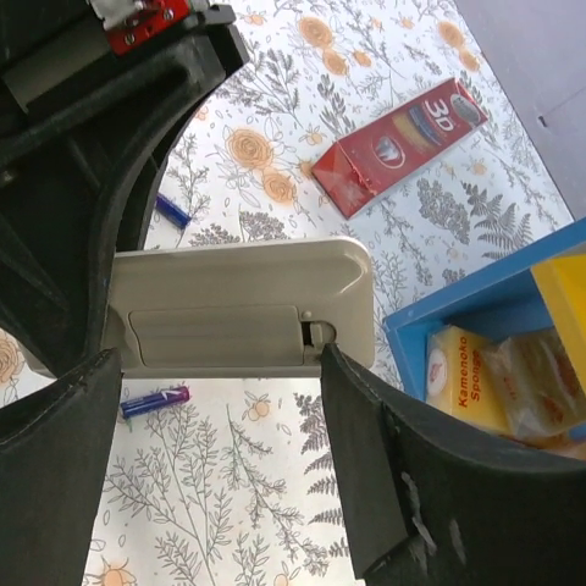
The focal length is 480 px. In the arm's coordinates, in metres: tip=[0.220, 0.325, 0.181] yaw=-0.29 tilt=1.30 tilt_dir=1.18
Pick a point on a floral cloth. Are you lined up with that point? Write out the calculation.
Floral cloth: pixel (220, 497)
Going straight down, the gripper lands at: (207, 370)
Gap right in the picture ≈ 0.057 m
Gap up in the picture ≈ -0.037 m
Picture right, in the arm's axes = (cos(yaw), sin(yaw)) = (cos(-0.29), sin(-0.29)) = (0.958, -0.286)
Picture up, in the arm's axes = (-sin(yaw), cos(yaw)) = (0.286, 0.958)
Move = gap right × picture right + gap up × picture up = 0.057 × (0.958, -0.286) + (-0.037) × (0.286, 0.958) = (0.044, -0.052) m
Target = tip + move = (0.220, 0.325) + (0.044, -0.052) = (0.264, 0.273) m
Distance to move = √(0.044² + (-0.052)²) = 0.068 m
Lined up (within 0.02 m)? 0.068 ≥ 0.02, so no
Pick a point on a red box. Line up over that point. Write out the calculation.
Red box: pixel (366, 161)
Going straight down, the gripper lands at: (207, 370)
Gap right in the picture ≈ 0.160 m
Gap up in the picture ≈ 0.211 m
Picture right, in the arm's axes = (cos(yaw), sin(yaw)) = (cos(-0.29), sin(-0.29)) = (0.958, -0.286)
Picture up, in the arm's axes = (-sin(yaw), cos(yaw)) = (0.286, 0.958)
Move = gap right × picture right + gap up × picture up = 0.160 × (0.958, -0.286) + 0.211 × (0.286, 0.958) = (0.214, 0.156) m
Target = tip + move = (0.220, 0.325) + (0.214, 0.156) = (0.434, 0.481) m
Distance to move = √(0.214² + 0.156²) = 0.265 m
Lined up already (within 0.02 m)? 0.265 ≥ 0.02, so no
